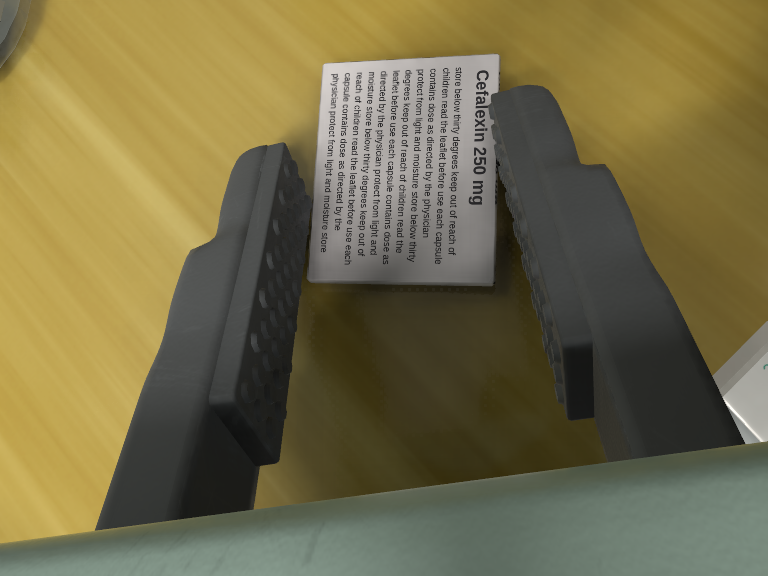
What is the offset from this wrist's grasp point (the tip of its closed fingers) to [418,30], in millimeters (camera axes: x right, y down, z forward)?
(6, -21, 6)

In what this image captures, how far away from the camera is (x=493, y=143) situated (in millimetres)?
121

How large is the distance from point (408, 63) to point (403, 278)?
0.045m

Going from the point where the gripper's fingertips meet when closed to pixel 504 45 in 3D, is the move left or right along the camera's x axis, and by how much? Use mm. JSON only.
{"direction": "right", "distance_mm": 23}

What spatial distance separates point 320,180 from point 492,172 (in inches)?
1.36

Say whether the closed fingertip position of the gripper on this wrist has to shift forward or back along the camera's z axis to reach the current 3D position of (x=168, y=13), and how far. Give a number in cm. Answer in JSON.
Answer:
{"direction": "forward", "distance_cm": 1.9}

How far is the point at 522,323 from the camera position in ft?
0.397

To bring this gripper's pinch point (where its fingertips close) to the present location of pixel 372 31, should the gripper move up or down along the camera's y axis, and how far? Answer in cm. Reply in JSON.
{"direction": "up", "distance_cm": 2.1}

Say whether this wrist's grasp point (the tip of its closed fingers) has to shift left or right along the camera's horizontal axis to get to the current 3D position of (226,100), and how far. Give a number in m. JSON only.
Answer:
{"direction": "left", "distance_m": 0.038}

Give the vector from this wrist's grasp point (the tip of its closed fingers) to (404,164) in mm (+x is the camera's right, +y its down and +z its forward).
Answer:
(2, 11, -6)

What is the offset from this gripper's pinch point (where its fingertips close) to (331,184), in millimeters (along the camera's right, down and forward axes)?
(-13, 14, -4)

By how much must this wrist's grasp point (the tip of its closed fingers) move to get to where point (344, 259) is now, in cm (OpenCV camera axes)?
(-1.0, 3.0, -0.7)

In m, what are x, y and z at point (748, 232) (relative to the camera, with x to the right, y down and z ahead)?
(0.068, -0.010, 0.116)

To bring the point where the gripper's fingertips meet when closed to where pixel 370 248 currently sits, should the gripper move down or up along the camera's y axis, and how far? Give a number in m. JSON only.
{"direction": "down", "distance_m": 0.027}

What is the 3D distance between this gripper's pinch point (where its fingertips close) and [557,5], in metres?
0.042

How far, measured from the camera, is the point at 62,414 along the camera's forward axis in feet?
0.449

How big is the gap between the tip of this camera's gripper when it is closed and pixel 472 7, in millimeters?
31

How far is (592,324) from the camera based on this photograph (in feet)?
0.225

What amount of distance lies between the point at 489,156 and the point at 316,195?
35 mm

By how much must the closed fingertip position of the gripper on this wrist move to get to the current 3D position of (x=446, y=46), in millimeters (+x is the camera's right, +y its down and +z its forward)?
(12, -17, 4)
